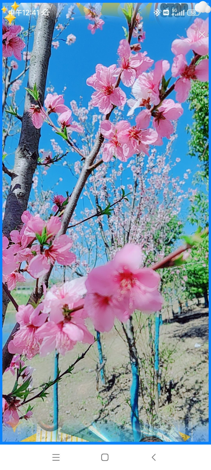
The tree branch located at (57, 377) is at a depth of 57.1 centimeters.
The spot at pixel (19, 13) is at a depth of 67.4 centimeters.
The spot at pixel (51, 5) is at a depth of 65.4 centimeters.
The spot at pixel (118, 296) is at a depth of 40.0 centimeters.
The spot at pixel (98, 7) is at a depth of 68.9 centimeters.
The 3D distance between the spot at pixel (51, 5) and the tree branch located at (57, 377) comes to 59.7 centimeters.
